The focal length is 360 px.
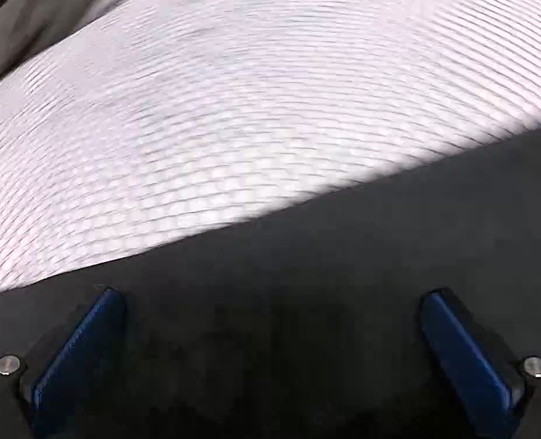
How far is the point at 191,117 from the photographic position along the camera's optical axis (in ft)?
0.65

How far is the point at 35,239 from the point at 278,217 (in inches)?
5.58

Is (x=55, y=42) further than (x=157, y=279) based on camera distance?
Yes

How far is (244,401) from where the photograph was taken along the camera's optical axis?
12.1cm

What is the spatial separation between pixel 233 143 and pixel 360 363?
121 mm

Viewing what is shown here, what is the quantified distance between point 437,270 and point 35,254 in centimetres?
20.4

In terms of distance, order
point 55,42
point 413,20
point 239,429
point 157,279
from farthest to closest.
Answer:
point 55,42 > point 413,20 > point 157,279 > point 239,429

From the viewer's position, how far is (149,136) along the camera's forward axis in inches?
7.78

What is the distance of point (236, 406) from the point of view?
12.0cm

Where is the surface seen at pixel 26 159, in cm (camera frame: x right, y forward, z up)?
(-17.8, 21.7, 4.0)

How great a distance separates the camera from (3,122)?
0.25 metres

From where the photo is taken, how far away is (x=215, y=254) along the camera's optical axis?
15.9cm

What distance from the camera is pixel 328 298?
0.463 ft

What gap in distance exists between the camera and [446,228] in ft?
0.48

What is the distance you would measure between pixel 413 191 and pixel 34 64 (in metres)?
0.38

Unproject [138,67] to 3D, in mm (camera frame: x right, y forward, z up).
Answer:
(-100, 243, 114)

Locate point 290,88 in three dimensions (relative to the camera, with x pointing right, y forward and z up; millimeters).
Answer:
(11, 199, 76)

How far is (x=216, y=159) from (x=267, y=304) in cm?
7.8

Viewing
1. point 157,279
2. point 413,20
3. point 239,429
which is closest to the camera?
point 239,429

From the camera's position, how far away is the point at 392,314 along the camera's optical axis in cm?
13.2

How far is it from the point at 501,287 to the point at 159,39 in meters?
0.29

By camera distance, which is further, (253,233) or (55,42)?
(55,42)
